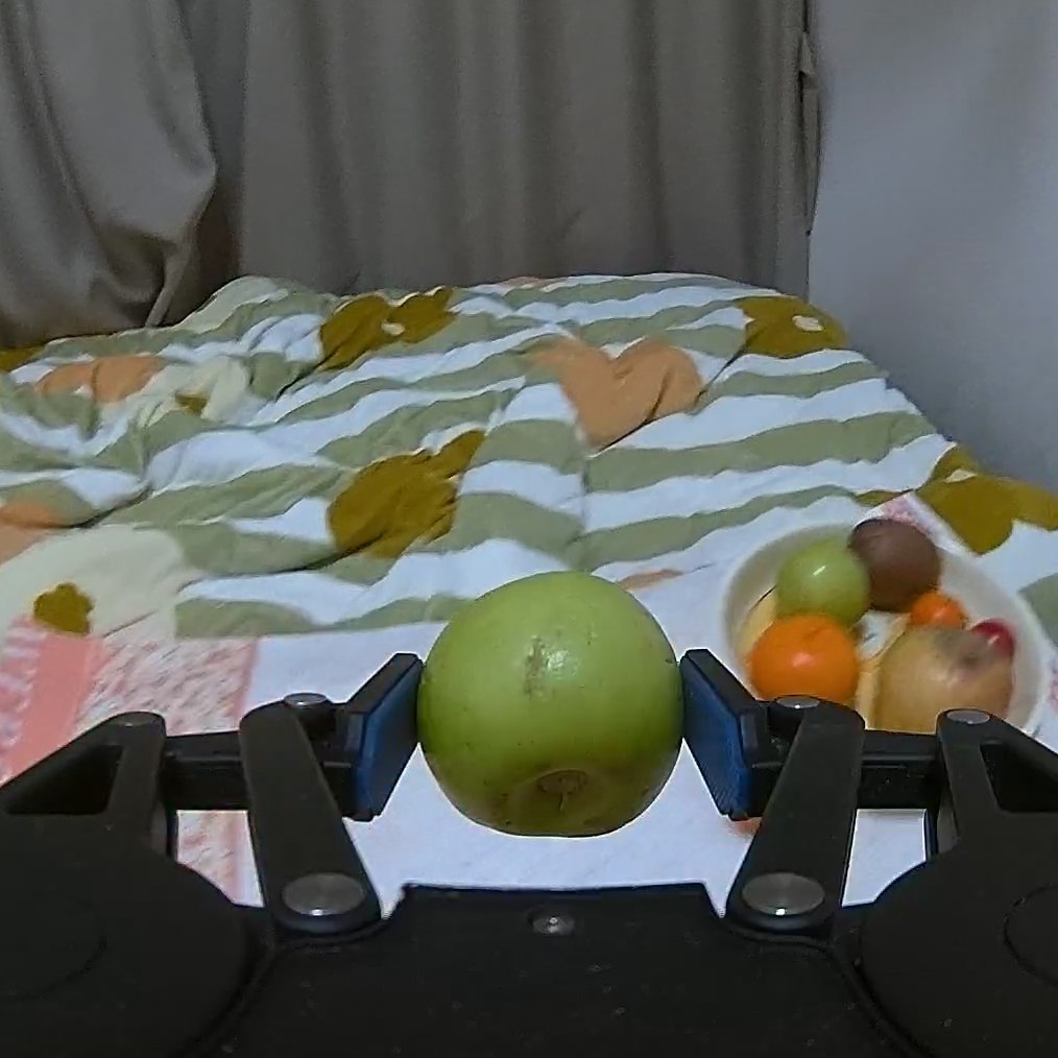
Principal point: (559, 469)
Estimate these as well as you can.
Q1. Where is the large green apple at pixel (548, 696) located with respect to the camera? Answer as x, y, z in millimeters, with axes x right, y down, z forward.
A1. (-1, 33, 125)

